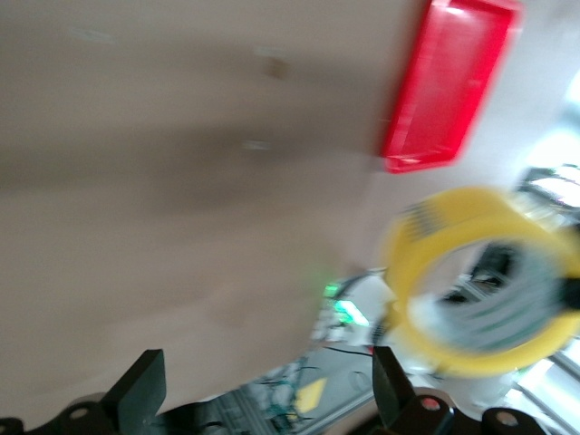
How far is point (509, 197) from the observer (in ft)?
1.15

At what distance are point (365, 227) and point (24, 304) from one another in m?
0.65

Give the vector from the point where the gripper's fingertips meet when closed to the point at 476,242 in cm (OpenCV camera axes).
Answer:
(18.1, -4.3, 16.2)

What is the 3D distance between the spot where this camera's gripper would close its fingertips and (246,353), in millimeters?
714

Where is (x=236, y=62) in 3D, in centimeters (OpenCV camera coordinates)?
(-7.2, -20.5, 45.3)

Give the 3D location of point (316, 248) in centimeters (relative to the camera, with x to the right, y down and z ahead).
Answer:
(5.2, 5.9, 76.1)

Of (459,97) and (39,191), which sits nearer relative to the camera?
(39,191)

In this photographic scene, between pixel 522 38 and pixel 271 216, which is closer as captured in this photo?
pixel 271 216

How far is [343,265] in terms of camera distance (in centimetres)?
86.3

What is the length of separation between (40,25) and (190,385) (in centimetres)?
69.7

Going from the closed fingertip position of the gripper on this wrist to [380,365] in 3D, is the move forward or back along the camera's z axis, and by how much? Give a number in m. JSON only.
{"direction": "back", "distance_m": 0.030}

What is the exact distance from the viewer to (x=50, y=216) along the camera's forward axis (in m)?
0.42

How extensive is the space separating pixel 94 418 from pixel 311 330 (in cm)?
87.9

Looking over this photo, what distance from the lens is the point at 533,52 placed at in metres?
0.84

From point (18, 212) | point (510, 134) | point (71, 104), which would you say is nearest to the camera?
point (71, 104)

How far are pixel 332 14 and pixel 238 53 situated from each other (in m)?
0.15

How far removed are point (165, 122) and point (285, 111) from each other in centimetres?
18.0

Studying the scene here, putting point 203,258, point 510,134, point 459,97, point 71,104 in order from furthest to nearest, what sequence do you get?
point 510,134 → point 459,97 → point 203,258 → point 71,104

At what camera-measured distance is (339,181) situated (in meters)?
0.69

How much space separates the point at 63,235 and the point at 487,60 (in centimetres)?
84.1

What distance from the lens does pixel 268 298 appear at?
0.76 m

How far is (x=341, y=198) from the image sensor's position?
2.352 ft

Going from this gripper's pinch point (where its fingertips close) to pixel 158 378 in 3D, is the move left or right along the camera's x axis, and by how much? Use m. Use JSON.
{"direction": "left", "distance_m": 0.045}

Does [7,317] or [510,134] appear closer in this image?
[7,317]

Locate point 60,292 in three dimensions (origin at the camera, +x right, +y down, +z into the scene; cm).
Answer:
(-32.2, 9.8, 48.2)

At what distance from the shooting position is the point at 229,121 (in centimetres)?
49.1

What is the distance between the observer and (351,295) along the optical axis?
0.92 metres
